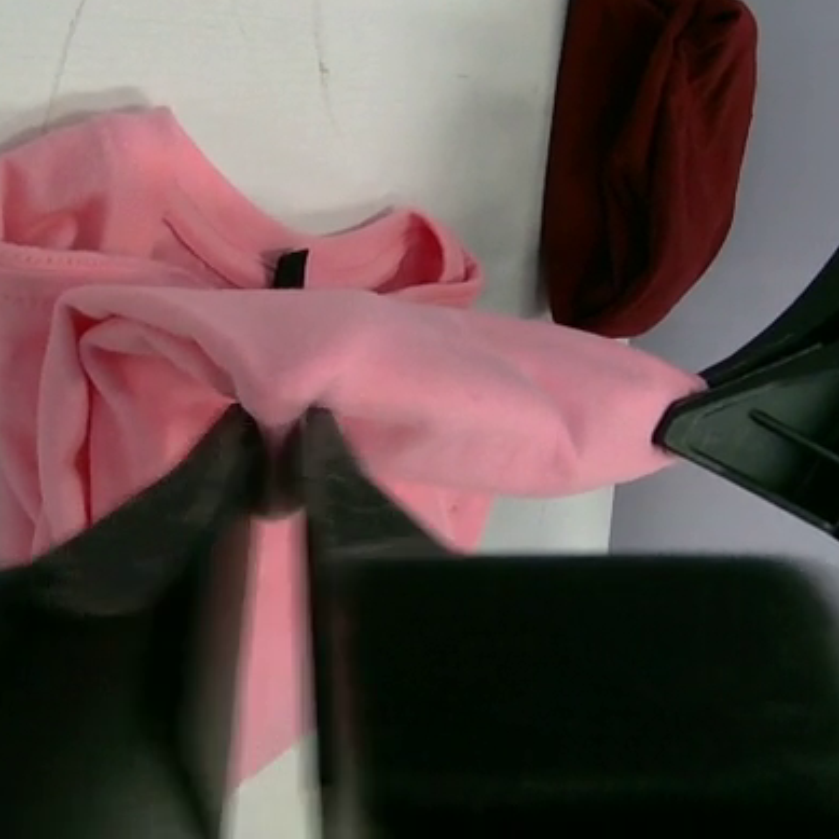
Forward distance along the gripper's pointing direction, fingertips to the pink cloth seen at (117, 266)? 4.0 centimeters
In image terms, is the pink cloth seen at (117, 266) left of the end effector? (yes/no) yes
